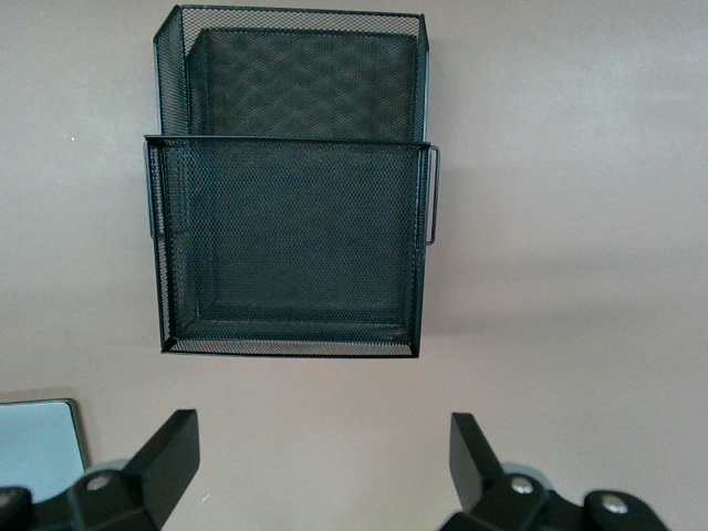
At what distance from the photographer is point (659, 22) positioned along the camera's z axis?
0.490 meters

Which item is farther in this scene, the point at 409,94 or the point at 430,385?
the point at 430,385

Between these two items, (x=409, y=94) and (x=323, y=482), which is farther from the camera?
(x=323, y=482)

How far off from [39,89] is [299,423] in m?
0.520

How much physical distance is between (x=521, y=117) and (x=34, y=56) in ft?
1.876

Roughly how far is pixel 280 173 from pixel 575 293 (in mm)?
404

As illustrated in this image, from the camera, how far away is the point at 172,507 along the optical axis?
0.129 metres

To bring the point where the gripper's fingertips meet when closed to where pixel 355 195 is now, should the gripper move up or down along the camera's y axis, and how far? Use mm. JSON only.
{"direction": "up", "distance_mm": 147}

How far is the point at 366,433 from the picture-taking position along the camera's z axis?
23.10 inches

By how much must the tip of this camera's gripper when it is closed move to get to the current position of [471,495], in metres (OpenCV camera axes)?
(0.043, 0.005, -0.043)

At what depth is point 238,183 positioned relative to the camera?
517 millimetres

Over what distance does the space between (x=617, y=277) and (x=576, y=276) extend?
0.054 meters

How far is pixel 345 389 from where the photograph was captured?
0.574m

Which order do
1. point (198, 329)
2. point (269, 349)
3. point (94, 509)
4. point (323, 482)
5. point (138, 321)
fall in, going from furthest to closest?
1. point (323, 482)
2. point (138, 321)
3. point (198, 329)
4. point (269, 349)
5. point (94, 509)

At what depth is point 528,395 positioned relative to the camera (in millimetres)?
578

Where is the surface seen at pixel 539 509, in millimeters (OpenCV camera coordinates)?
(42, 55, 97)

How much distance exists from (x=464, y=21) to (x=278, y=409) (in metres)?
0.536

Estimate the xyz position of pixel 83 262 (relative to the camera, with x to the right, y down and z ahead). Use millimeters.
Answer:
(-346, -6, 537)

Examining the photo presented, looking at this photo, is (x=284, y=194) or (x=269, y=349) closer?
(x=269, y=349)

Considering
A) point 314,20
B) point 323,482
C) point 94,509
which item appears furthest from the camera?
point 323,482

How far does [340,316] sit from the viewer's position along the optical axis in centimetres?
54.5

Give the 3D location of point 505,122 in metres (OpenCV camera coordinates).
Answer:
(0.177, -0.173, 0.509)

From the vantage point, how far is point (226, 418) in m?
0.581

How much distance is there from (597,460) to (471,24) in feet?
1.969

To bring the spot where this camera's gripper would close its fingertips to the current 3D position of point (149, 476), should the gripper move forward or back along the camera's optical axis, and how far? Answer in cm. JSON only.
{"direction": "back", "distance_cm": 4.9}

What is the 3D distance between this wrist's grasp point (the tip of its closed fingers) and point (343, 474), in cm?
49.3

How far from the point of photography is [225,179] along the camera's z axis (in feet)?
1.691
